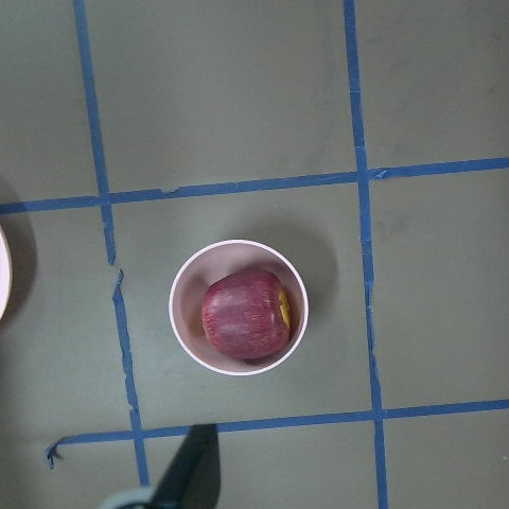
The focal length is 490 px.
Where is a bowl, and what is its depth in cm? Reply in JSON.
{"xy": [224, 259], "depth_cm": 46.2}
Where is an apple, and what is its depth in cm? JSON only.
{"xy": [245, 306], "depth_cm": 40.8}
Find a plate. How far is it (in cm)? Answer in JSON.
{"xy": [0, 273], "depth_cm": 44.9}
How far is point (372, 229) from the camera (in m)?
0.47
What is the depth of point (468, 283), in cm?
47.4
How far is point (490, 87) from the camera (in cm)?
44.8
